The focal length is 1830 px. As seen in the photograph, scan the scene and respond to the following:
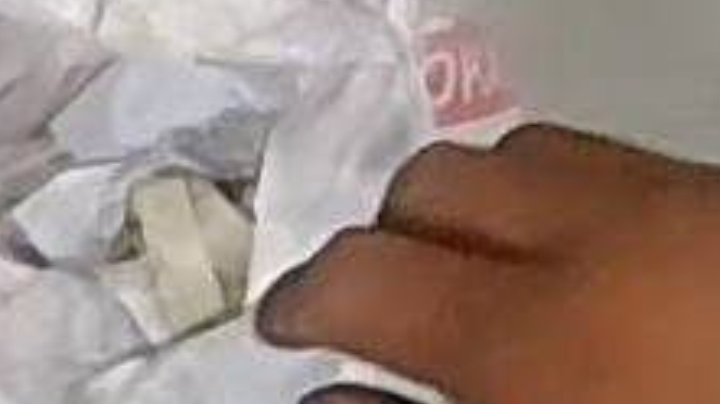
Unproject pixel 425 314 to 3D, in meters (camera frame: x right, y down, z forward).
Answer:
(0.010, 0.018, 0.291)

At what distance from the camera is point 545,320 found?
0.918 ft

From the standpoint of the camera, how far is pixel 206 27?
656mm

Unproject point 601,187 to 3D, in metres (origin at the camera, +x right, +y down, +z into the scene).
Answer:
(0.039, -0.002, 0.293)

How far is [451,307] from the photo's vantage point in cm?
28.9

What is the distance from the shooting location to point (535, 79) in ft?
3.010

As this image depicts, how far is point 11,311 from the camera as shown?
756mm

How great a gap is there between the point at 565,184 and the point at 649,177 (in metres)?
0.014

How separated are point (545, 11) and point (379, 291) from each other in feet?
2.132

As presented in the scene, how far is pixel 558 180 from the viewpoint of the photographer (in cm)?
30.1

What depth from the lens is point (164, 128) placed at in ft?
2.810

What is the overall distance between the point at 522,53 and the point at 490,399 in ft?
2.139

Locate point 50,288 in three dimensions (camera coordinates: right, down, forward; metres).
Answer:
(-0.131, 0.036, 0.777)

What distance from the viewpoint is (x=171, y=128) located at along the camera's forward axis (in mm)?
850

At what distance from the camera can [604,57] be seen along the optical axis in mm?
920
